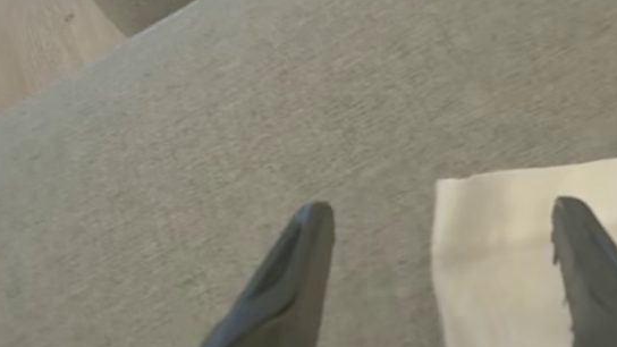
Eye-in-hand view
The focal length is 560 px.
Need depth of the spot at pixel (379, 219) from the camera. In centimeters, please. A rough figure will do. 13 cm.
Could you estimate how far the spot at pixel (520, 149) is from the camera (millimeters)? 124 mm.
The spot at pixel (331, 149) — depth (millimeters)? 145 mm.
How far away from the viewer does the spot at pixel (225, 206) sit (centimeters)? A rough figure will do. 15 cm.
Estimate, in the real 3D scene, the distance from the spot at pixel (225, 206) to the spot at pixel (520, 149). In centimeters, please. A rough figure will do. 8 cm.
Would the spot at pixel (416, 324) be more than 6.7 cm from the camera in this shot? Yes.
